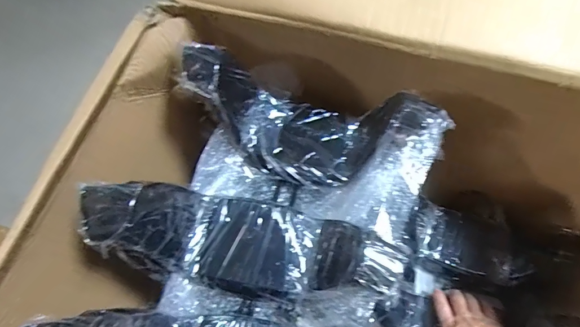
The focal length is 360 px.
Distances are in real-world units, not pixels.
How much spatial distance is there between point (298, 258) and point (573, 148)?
1.337 ft

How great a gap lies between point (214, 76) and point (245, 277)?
230 millimetres

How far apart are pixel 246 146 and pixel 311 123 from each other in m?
0.096

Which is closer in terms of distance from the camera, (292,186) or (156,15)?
(156,15)

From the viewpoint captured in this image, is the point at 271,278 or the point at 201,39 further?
the point at 201,39

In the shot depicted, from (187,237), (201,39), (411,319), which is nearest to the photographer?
(187,237)

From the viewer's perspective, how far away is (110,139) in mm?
436

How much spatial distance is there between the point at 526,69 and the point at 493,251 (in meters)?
0.358

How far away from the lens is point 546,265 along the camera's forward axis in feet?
1.727

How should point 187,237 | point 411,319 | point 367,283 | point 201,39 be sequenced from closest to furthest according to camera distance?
point 367,283, point 187,237, point 201,39, point 411,319

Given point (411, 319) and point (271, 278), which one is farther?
point (411, 319)

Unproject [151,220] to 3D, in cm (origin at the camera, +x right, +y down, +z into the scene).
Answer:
(-12.9, 5.5, 35.0)

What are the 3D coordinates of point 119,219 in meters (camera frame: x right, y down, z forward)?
(-0.149, 0.050, 0.331)

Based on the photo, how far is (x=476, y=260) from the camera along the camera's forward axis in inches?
22.87

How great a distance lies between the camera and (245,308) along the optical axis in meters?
0.438

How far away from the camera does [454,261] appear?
588mm

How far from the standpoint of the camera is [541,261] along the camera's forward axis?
547 mm

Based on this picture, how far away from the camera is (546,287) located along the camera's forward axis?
1.693 ft

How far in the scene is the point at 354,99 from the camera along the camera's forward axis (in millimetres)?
579

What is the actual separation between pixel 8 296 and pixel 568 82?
1.885 ft

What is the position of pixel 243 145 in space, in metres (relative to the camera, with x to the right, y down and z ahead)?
(-0.059, -0.021, 0.474)

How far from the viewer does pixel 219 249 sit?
1.380 ft

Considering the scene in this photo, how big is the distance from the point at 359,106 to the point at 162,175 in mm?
319
